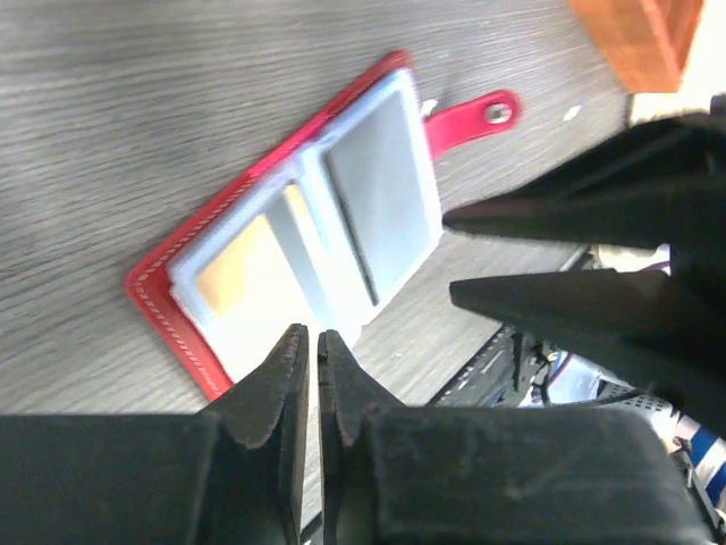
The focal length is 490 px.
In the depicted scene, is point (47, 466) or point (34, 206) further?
point (34, 206)

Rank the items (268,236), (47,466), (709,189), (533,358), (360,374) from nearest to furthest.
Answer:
(47,466), (360,374), (709,189), (268,236), (533,358)

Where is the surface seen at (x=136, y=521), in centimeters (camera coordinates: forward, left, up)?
(2.9, 1.4, -1.6)

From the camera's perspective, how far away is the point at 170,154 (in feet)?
0.471

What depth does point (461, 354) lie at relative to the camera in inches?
14.32

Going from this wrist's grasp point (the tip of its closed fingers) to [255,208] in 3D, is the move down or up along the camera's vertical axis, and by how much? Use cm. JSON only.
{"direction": "up", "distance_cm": 4.0}

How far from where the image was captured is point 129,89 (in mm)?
129

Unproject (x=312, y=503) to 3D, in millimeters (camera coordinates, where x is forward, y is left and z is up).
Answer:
(252, 27, -120)

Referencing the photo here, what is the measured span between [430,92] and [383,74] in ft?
0.150

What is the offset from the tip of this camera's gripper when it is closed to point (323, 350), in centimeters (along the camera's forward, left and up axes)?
(-2.7, -0.6, -0.1)

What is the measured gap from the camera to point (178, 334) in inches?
5.99

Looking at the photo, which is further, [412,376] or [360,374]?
[412,376]

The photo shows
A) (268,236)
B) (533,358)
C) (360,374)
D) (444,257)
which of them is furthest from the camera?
(533,358)

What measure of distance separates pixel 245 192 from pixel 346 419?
108mm

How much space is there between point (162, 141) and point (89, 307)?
53 millimetres

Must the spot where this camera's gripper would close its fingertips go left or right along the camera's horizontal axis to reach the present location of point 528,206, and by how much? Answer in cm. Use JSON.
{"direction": "right", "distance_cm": 7.0}

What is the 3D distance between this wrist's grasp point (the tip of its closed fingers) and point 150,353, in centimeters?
5.4

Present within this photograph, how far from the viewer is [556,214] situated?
152 mm

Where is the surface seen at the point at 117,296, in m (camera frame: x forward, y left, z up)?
(0.140, 0.074, -0.007)

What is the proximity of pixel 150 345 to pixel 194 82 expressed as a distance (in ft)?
0.275

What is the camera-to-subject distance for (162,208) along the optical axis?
146mm

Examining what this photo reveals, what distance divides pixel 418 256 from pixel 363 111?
3.37 inches

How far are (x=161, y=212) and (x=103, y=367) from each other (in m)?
0.050

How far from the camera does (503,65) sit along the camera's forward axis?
0.307 meters

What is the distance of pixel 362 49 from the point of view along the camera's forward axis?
0.201 m

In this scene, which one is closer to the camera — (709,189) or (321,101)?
(709,189)

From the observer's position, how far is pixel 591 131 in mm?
488
